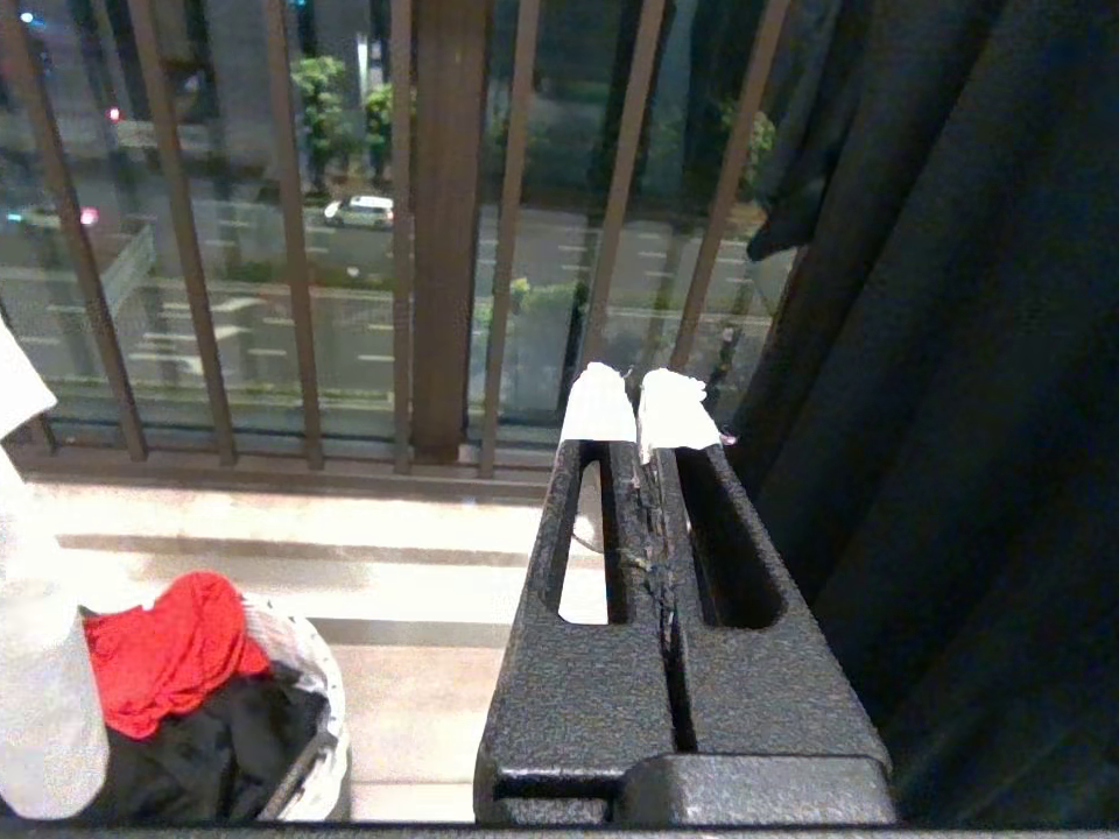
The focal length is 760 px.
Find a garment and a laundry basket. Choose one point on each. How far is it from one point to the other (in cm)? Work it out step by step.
Garment: at (169, 650), depth ≈ 82.7 cm
Laundry basket: at (309, 799), depth ≈ 73.3 cm
Gap across the image ≈ 22.0 cm
Depth gap = 82.7 − 73.3 = 9.4 cm
Total distance = √(gap across the image² + depth gap²) = √(22.0² + 9.4²) = 23.9 cm
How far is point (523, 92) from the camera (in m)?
0.833
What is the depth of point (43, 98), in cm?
82.7
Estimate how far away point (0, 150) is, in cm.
86.6
